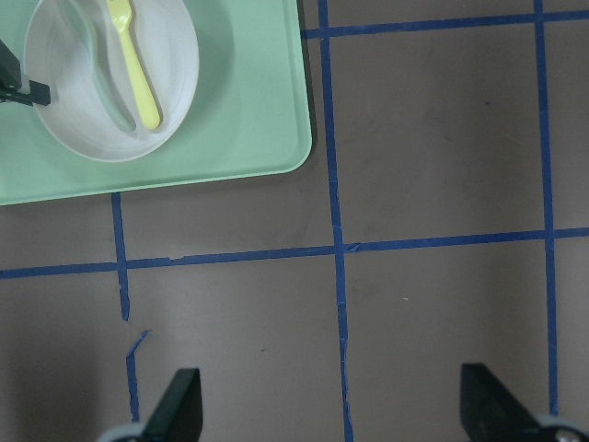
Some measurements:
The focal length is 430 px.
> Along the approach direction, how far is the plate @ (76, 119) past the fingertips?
12.7 in from the fingertips.
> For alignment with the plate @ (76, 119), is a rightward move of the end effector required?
no
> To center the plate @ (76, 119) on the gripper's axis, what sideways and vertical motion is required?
It's 10.1 in to the left and 5.4 in up in the gripper's frame.
